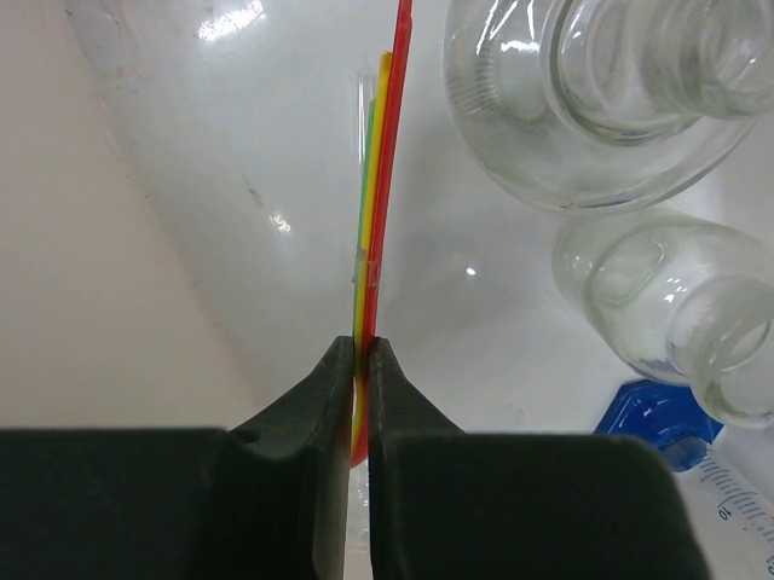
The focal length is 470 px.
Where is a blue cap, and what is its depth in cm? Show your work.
Position in the image: (653, 421)
Edge pixels: (614, 397), (710, 444)
Span in pixels = sqrt((710 - 614)^2 + (444 - 397)^2) = 107 px
Actual span: about 4.3 cm
Distance = focal length * actual span / span in pixels = 470 * 4.3 / 107 = 18.9 cm
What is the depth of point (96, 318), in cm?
18.2
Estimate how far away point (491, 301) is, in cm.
18.3
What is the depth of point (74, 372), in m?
0.191
